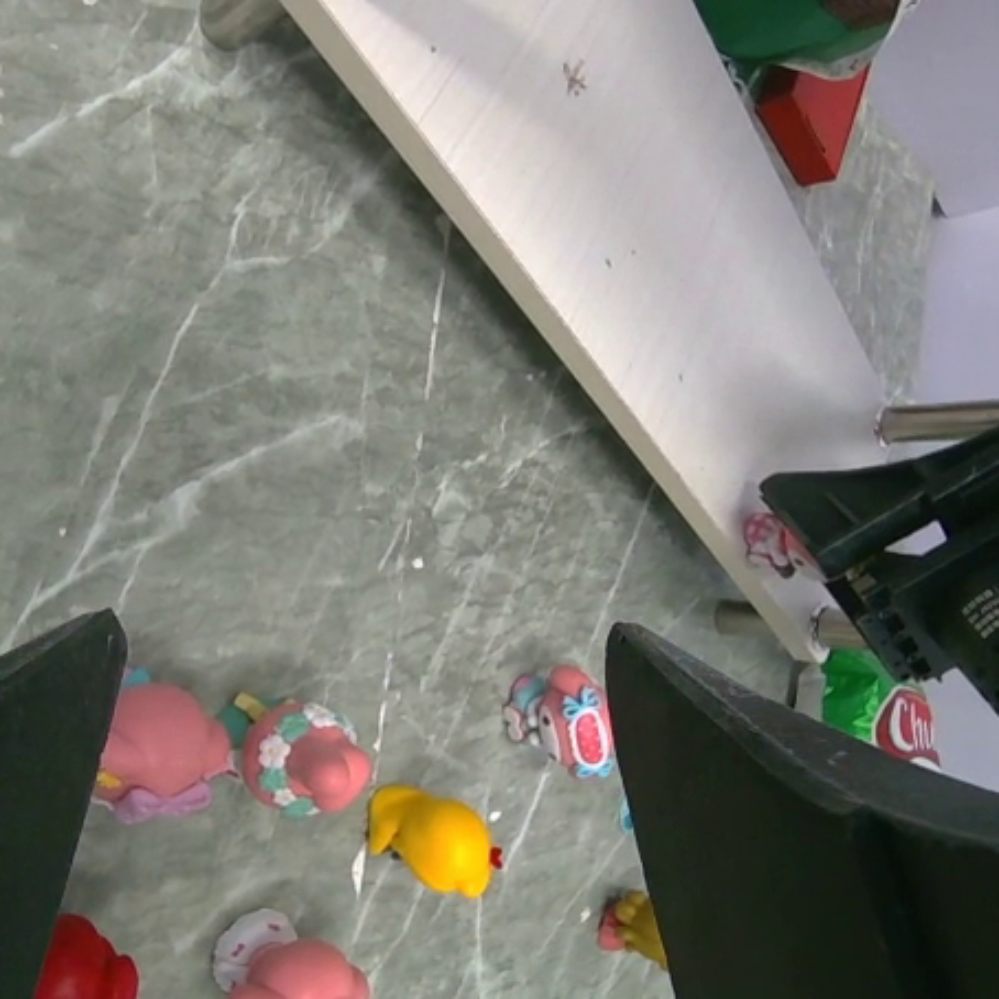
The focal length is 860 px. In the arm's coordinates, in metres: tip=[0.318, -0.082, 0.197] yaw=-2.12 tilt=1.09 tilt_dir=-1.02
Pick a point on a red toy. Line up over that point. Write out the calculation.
Red toy: pixel (84, 995)
Spot straight below the gripper: (17, 593)
Gap right in the image ≈ 0.008 m
Gap up in the image ≈ -0.120 m
Image right, in the arm's axes = (cos(yaw), sin(yaw)) = (cos(-2.12), sin(-2.12)) = (-0.522, -0.853)
Image up, in the arm's axes = (-sin(yaw), cos(yaw)) = (0.853, -0.522)
Move = gap right * image right + gap up * image up = 0.008 * (-0.522, -0.853) + (-0.120) * (0.853, -0.522) = (-0.107, 0.056) m
New position = tip + move = (0.318, -0.082) + (-0.107, 0.056) = (0.211, -0.026) m
Length of the move = sqrt((-0.107)^2 + 0.056^2) = 0.121 m
Lined up to begin with (within 0.02 m)? 0.121 >= 0.02, so no
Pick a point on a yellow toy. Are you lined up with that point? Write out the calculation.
Yellow toy: pixel (432, 835)
Spot straight below the gripper: (17, 593)
Gap right in the image ≈ 0.156 m
Gap up in the image ≈ -0.102 m
Image right, in the arm's axes = (cos(yaw), sin(yaw)) = (cos(-2.12), sin(-2.12)) = (-0.522, -0.853)
Image up, in the arm's axes = (-sin(yaw), cos(yaw)) = (0.853, -0.522)
Move = gap right * image right + gap up * image up = 0.156 * (-0.522, -0.853) + (-0.102) * (0.853, -0.522) = (-0.168, -0.080) m
New position = tip + move = (0.318, -0.082) + (-0.168, -0.080) = (0.150, -0.162) m
Length of the move = sqrt((-0.168)^2 + (-0.080)^2) = 0.186 m
Lined up (within 0.02 m)? 0.186 >= 0.02, so no
